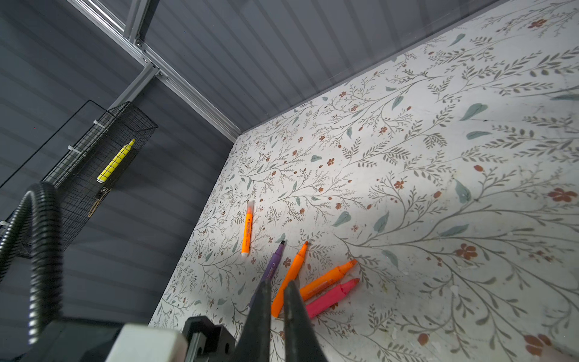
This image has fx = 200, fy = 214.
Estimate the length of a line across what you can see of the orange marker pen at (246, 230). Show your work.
Physical size ≈ 13.5 cm
Edge pixels: (244, 255), (250, 201)
Size in the image = √((250 - 244)² + (255 - 201)²) = 54 px
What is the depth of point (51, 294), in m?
0.088
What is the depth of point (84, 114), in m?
0.577
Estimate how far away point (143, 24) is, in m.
0.622
